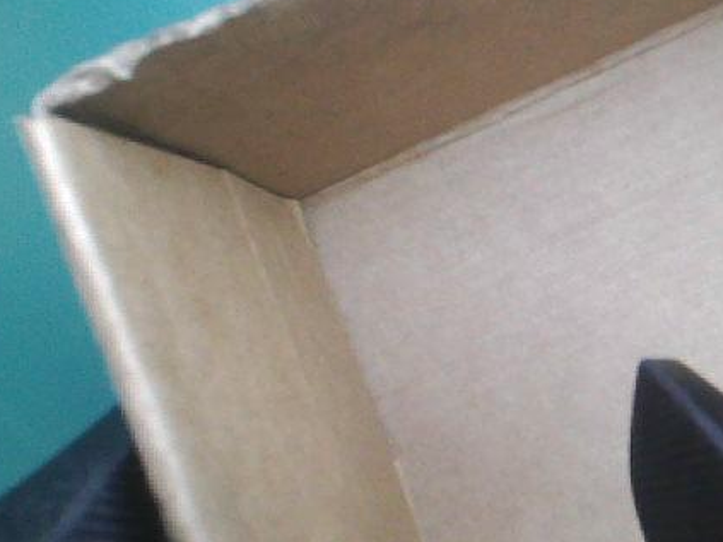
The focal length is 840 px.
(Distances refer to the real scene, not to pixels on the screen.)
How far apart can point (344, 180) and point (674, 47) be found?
0.270 ft

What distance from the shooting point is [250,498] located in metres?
0.109

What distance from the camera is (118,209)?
10.5cm

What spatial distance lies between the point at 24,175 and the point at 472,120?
0.107m

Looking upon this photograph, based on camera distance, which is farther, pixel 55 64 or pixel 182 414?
pixel 55 64

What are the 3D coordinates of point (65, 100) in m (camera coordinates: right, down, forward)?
(-0.034, -0.020, 0.100)

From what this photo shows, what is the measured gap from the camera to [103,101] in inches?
4.05

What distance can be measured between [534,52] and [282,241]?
0.063 metres

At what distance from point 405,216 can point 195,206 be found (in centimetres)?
7.4

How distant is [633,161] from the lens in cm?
18.9

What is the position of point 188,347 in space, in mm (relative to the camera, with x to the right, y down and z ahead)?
(-22, 10, 109)

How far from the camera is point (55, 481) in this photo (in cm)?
9.1

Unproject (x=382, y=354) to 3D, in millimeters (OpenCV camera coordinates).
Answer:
(5, 19, 195)

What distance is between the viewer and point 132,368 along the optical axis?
95 millimetres

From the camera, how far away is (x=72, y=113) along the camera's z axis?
102 mm

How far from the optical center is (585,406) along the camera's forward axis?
0.624 feet

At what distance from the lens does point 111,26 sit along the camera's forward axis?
0.204 meters

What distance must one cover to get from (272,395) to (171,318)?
2.9 centimetres

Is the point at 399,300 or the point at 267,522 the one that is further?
the point at 399,300

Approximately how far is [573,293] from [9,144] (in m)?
0.138

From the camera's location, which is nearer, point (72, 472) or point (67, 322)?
point (72, 472)
